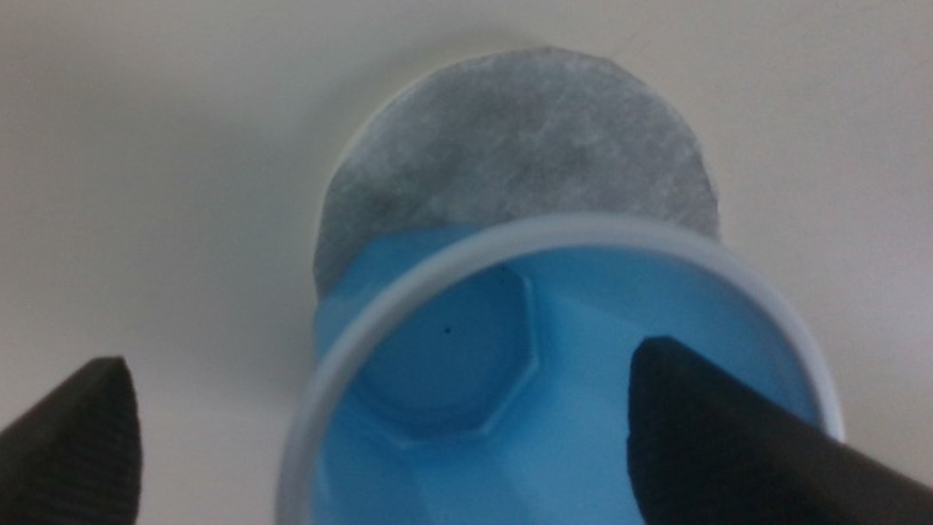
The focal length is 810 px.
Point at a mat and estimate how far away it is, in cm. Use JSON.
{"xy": [524, 134], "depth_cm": 18.3}
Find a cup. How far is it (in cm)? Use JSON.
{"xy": [508, 401], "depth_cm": 19.0}
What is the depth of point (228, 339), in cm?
17.8
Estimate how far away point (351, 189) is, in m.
0.18
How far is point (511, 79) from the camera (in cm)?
18.2
